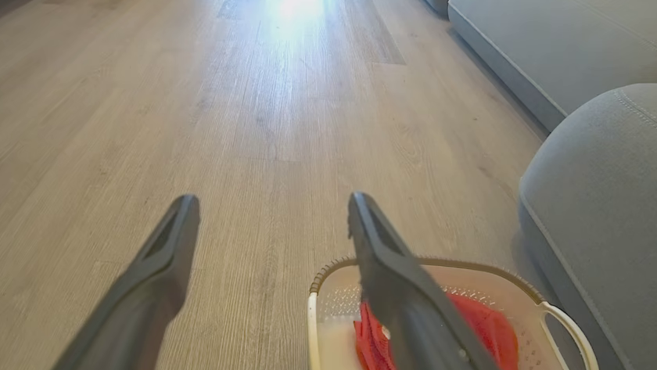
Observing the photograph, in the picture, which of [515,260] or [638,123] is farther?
[515,260]

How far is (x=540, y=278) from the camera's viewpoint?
69.5cm

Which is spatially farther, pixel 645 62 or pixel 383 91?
pixel 383 91

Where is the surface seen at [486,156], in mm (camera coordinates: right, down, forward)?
(381, -72, 971)

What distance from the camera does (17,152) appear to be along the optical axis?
0.734 m

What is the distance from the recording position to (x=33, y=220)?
621mm

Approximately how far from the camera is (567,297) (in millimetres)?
583

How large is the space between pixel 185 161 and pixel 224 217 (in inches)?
7.35

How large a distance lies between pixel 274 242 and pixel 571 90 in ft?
2.551

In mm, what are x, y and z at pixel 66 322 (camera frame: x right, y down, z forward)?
(-372, 197, 508)

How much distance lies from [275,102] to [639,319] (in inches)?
33.31

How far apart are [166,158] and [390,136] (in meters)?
0.544

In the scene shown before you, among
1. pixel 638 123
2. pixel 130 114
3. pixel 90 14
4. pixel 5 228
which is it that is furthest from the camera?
pixel 90 14

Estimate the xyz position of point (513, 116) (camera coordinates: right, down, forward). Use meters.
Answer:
(0.525, -0.197, 1.139)

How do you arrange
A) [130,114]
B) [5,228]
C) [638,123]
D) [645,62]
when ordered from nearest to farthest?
[638,123], [5,228], [645,62], [130,114]

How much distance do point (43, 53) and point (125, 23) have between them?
0.338 m

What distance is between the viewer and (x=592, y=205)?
54.9cm

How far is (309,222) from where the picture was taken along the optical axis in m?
0.724

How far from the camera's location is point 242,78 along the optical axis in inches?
43.52

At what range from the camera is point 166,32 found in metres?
1.289

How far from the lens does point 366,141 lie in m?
0.947

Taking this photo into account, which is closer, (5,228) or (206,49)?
(5,228)

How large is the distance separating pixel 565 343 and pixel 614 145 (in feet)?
0.864
